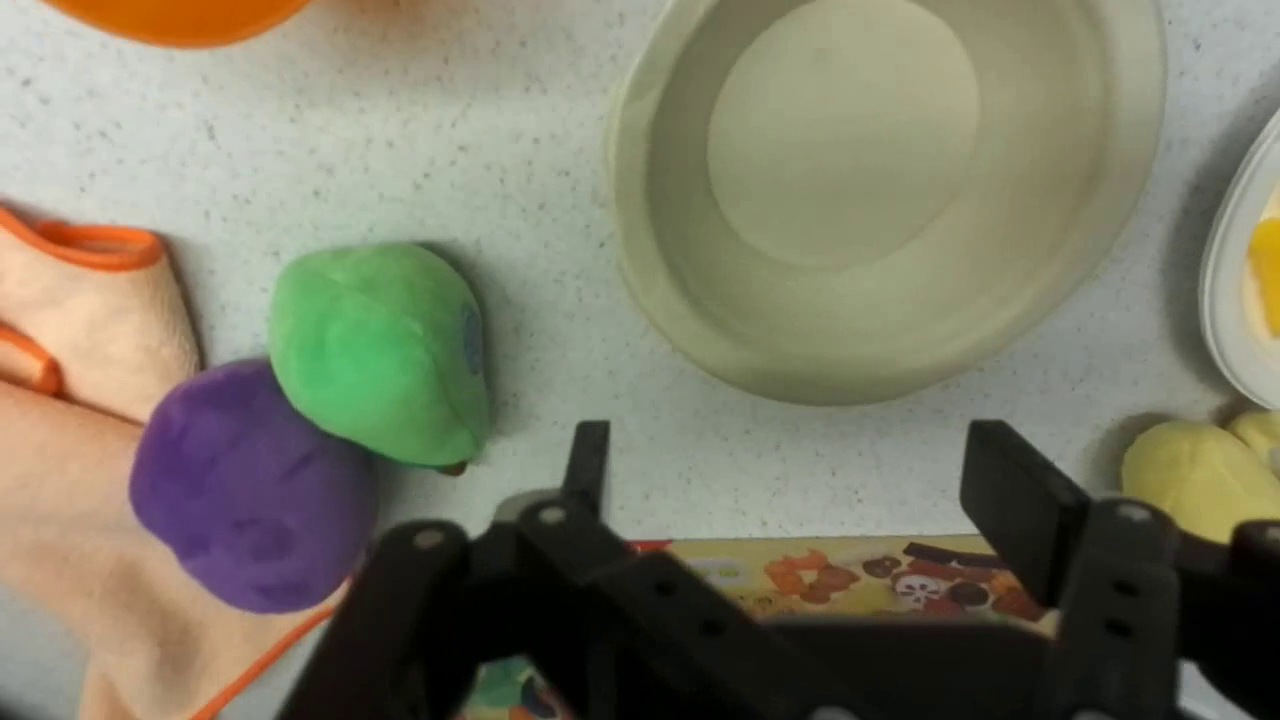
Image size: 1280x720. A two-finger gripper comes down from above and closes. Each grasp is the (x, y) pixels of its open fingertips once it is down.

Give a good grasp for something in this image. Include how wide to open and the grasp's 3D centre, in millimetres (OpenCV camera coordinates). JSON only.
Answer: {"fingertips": [[260, 364], [519, 343]], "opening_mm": 82, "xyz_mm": [-81, -2, 235]}

